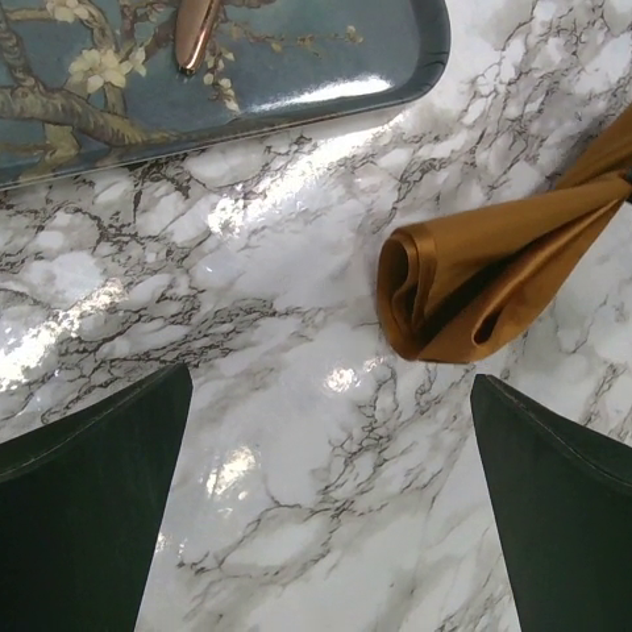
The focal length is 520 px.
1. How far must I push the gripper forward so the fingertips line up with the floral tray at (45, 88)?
Looks like 13.8 cm.
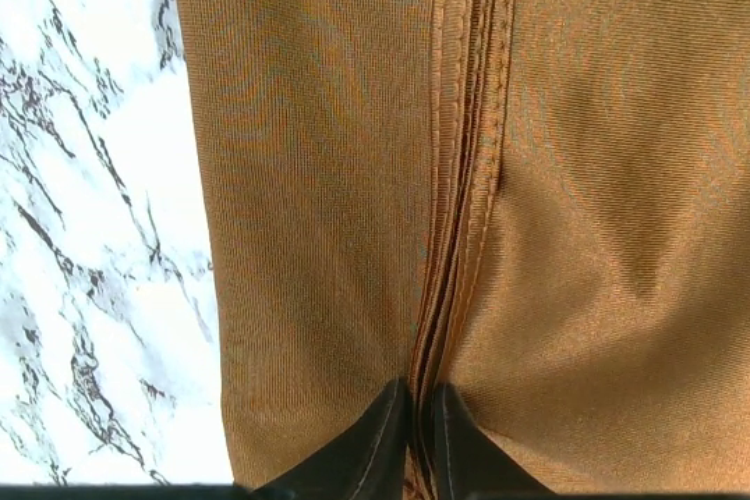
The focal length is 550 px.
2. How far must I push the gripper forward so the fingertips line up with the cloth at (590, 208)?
Looks like 2.3 cm.
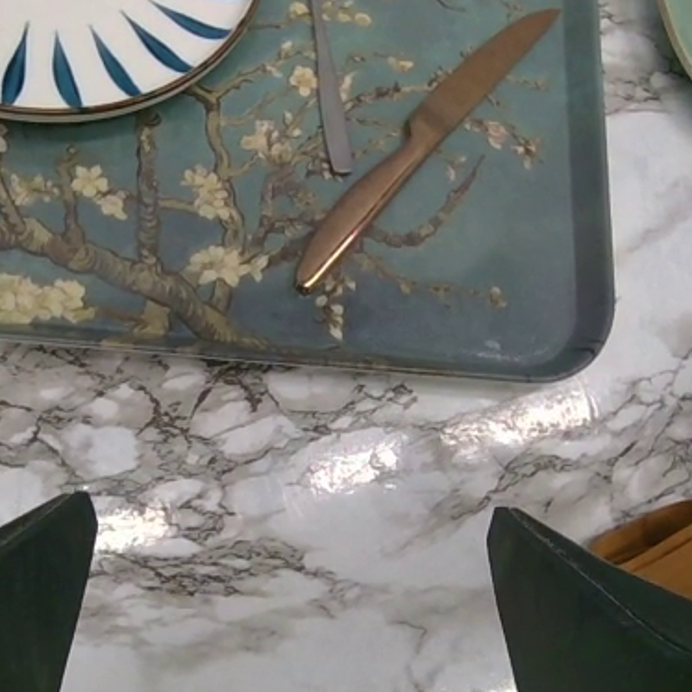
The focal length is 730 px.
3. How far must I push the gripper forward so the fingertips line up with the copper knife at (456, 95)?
Looks like 27.7 cm.
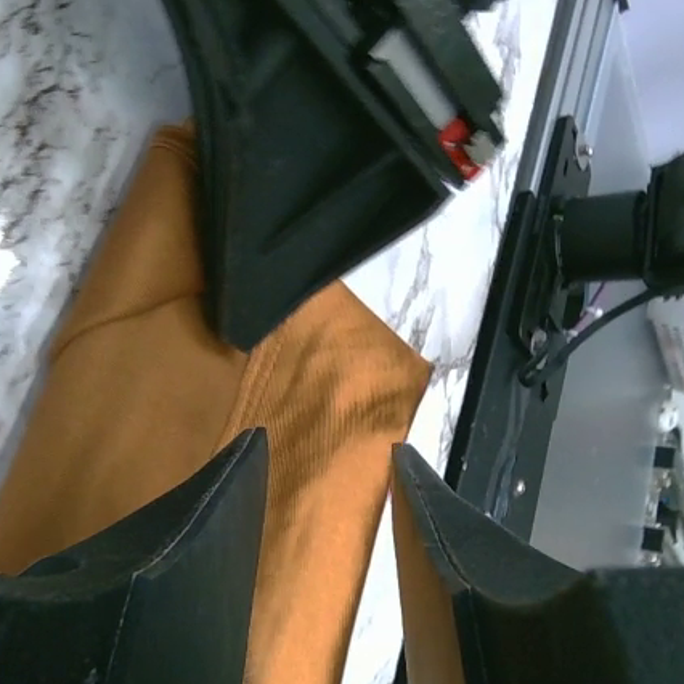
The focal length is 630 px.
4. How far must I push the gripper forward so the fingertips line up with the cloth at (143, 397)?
Looks like 3.0 cm.
